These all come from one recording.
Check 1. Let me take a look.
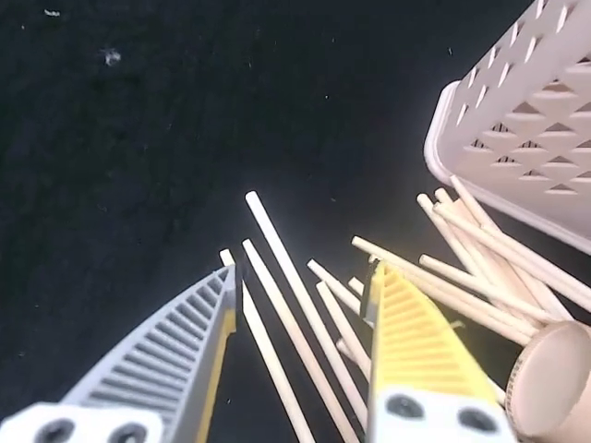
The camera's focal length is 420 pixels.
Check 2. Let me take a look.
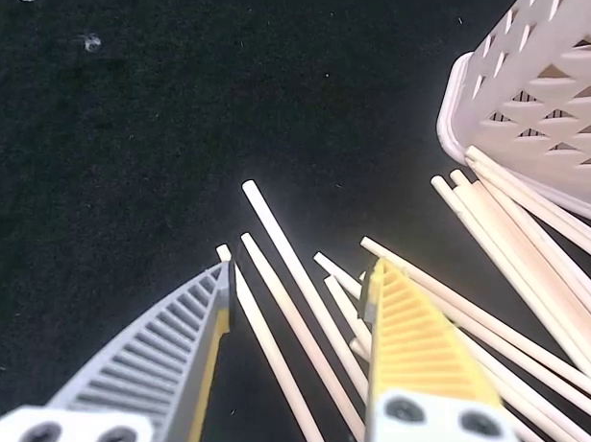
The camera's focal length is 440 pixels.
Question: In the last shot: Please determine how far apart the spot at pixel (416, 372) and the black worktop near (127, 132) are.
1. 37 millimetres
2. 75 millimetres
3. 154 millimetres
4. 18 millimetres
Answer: 3.

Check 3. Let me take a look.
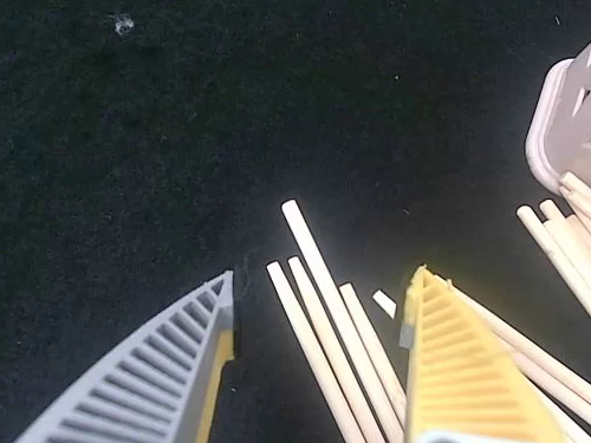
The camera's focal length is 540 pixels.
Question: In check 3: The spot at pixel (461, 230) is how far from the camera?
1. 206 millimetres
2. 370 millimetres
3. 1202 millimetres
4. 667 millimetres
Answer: 1.

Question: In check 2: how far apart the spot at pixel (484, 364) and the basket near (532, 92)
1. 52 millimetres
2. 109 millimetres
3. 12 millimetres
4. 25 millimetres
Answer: 2.

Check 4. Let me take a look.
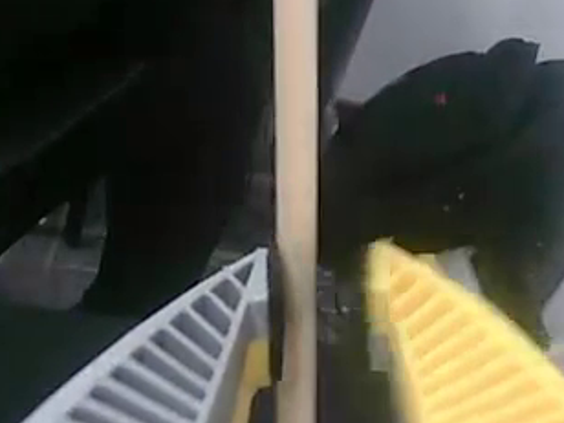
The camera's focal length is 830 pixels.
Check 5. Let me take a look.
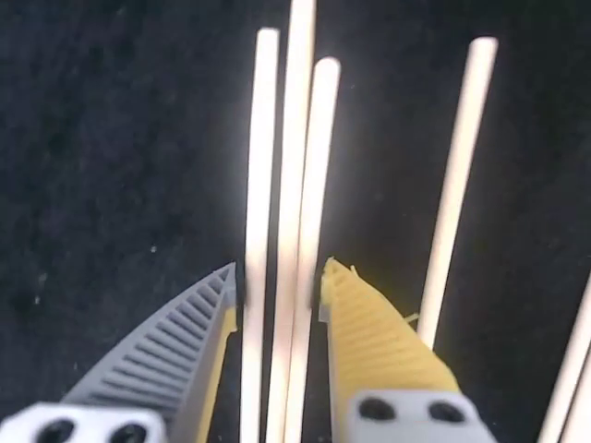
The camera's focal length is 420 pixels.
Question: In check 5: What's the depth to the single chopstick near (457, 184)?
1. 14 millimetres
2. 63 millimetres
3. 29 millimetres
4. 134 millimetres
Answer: 4.

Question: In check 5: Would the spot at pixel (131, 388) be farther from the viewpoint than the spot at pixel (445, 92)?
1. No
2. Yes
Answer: 1.

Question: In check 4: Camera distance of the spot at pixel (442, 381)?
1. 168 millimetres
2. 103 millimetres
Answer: 2.

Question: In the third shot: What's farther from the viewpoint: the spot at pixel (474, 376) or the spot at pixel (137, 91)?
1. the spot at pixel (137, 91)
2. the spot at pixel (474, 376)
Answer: 1.

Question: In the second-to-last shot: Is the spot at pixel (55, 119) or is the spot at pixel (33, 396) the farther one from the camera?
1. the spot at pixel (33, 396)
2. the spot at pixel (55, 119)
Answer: 2.

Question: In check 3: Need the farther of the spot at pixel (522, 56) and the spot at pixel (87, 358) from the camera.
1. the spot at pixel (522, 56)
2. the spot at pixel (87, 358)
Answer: 1.

